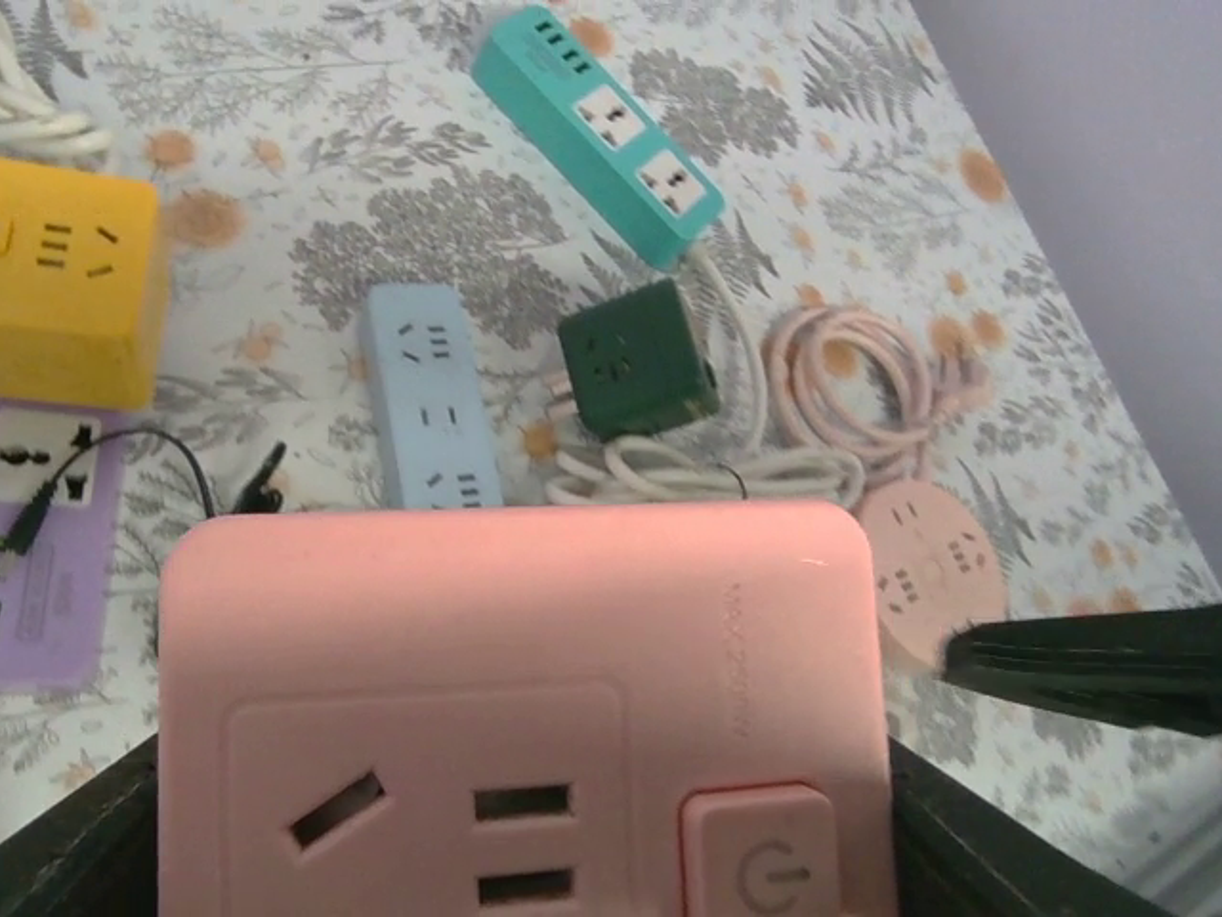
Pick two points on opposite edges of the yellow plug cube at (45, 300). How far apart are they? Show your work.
Actual span ≈ 7.8 cm
Edges: (30, 398), (67, 170)
Apparent span = √((67 − 30)² + (398 − 170)²) = 231 px
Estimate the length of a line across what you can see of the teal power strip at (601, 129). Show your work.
Actual span ≈ 5.7 cm
Edges: (560, 169), (633, 100)
Apparent span = √((633 − 560)² + (169 − 100)²) = 100 px
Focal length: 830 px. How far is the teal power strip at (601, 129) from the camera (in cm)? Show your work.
Distance from the camera = focal length × actual span ÷ apparent span = 830 × 5.7 ÷ 100 = 47.3 cm
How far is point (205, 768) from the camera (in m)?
0.063
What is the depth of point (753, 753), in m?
0.067
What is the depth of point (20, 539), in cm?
27.7
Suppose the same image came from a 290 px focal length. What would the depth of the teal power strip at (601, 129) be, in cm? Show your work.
Distance from the camera = focal length × actual span ÷ apparent span = 290 × 5.7 ÷ 100 = 16.5 cm
